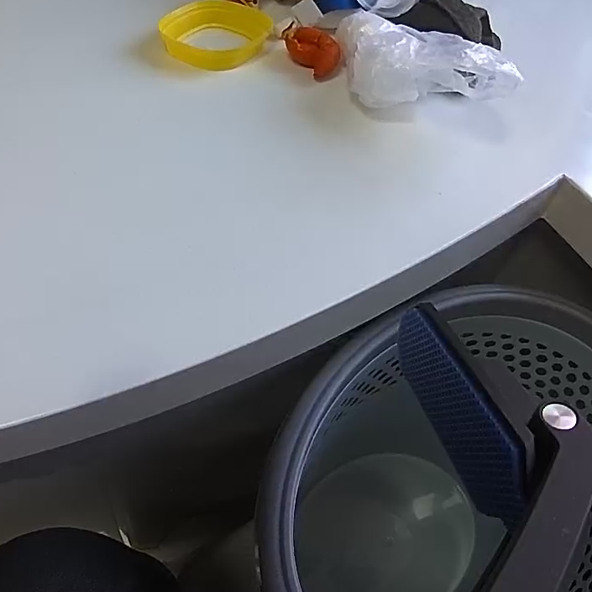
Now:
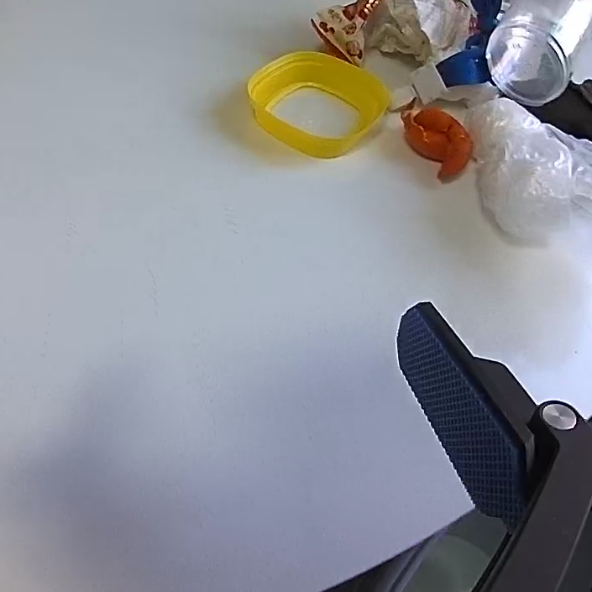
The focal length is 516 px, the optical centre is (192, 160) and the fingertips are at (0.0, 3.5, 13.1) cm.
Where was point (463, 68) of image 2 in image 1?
out of view
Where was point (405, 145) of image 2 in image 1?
[287, 59]
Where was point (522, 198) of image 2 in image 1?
[372, 74]
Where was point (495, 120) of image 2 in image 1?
[356, 28]
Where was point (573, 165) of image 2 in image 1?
[416, 45]
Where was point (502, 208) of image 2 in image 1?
[359, 87]
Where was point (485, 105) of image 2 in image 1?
[348, 18]
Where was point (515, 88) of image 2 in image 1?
[374, 4]
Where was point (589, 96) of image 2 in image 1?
[445, 5]
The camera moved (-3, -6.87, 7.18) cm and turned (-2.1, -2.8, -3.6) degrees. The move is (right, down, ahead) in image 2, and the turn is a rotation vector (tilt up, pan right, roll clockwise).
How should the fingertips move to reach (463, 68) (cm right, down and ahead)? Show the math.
In image 1: out of view, so can't triangulate
Estimated depth ≈ 26.8 cm
Right of the camera ≈ 15.8 cm
Down from the camera ≈ -5.4 cm
From the fingertips = (right, down, depth) − fingertips = (15.8, -5.4, 26.8) − (0.0, 3.5, 13.1) = (15.8, -8.9, 13.7) cm
Between the fingers? no
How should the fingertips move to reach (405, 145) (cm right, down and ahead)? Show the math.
In image 1: (287, 59)
Lens distortion: large, but it has little effect on this depth
Without the rotation = (287, 59) rotated by (2.1, 2.8, 3.6) degrees = (321, 45)
Disparity in y = 45 − 145 = -100 px
Pixels from centre = 45 − 160 = -115 px
Depth = (focal length × move down − pixels from centre × move ahead) ÷ disparity = (516 × (-6.87) − (-115) × 7.18) ÷ (-100) = (-3544.92 − (-825.7)) ÷ (-100) = -2719.22 ÷ (-100) = 27.2 cm
Right of the camera ≈ 11.9 cm
Down from the camera ≈ -0.8 cm
From the fingertips = (right, down, depth) − fingertips = (11.9, -0.8, 27.2) − (0.0, 3.5, 13.1) = (11.9, -4.3, 14.1) cm
Between the fingers? no
